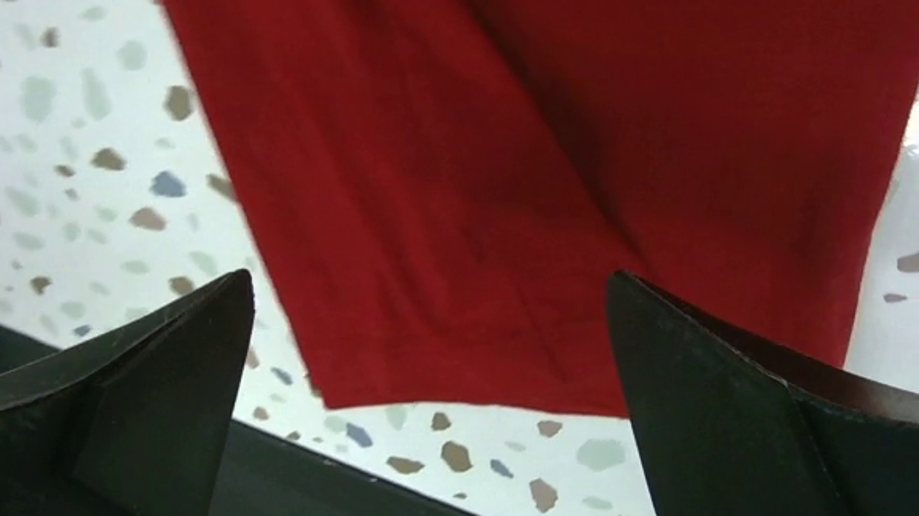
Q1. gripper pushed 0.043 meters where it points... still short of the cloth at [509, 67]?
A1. Yes.

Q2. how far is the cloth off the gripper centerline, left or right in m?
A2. 0.023 meters right.

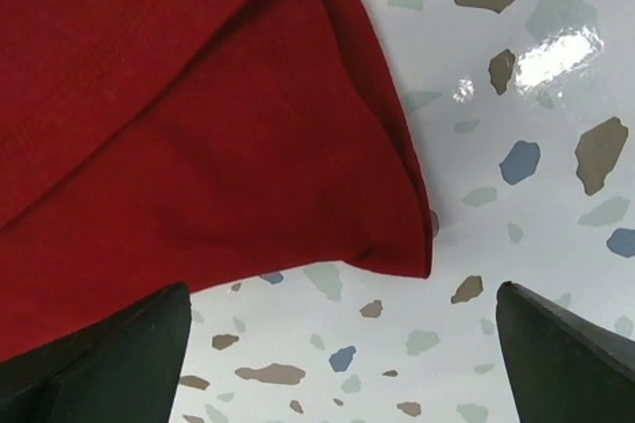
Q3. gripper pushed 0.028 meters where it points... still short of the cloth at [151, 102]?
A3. Yes.

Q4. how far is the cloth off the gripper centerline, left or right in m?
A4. 0.064 meters left.

